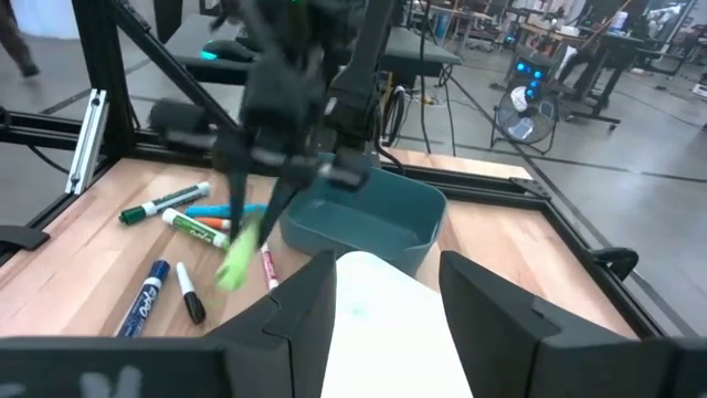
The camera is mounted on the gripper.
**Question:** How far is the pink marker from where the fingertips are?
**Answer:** Estimated at 13.2 inches.

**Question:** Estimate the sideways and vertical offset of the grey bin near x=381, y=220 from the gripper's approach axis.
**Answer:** You'd move 1.0 inches to the right and 6.1 inches down.

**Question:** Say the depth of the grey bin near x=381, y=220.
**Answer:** The depth is 20.7 inches.

